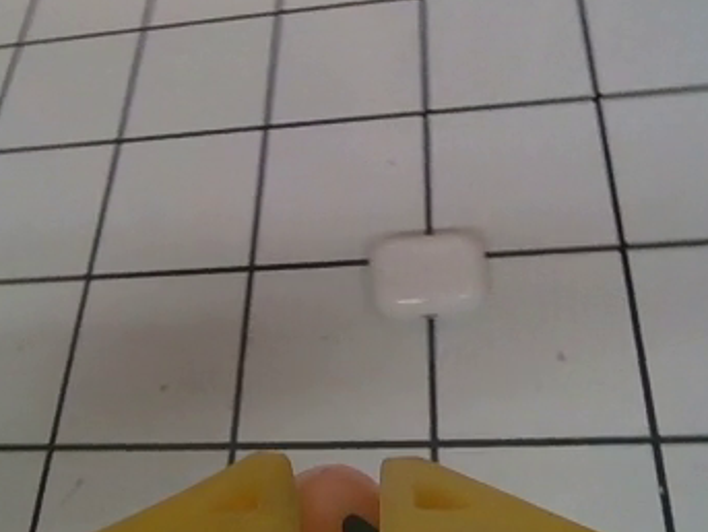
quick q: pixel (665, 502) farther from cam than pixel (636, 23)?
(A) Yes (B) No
B
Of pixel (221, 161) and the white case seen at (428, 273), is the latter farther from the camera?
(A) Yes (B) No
B
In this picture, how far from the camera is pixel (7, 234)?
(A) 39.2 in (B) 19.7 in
B
